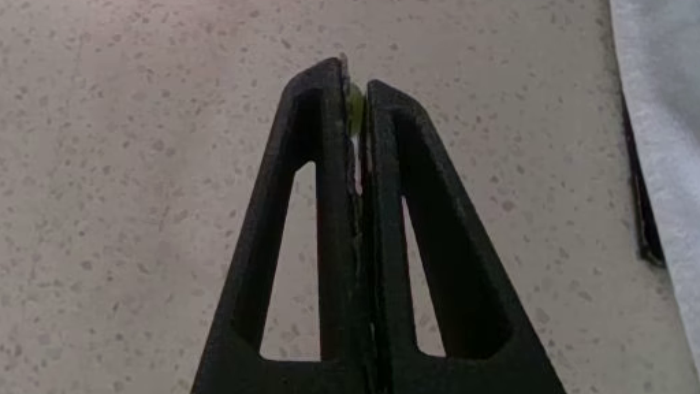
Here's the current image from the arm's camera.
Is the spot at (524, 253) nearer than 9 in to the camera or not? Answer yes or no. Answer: No
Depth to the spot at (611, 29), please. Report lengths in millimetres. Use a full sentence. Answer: The range from the camera to the spot at (611, 29) is 369 mm.
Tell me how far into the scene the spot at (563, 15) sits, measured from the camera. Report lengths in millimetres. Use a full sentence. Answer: The z-distance from the camera to the spot at (563, 15) is 370 mm.
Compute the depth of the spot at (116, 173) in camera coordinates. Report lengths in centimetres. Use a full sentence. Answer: The spot at (116, 173) lies at roughly 32.0 cm from the camera.
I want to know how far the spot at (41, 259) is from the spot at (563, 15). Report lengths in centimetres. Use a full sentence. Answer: The actual distance between the spot at (41, 259) and the spot at (563, 15) is close to 22.7 cm.
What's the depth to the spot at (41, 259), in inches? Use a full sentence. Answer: Measured from the camera, the spot at (41, 259) is 12.0 in away.
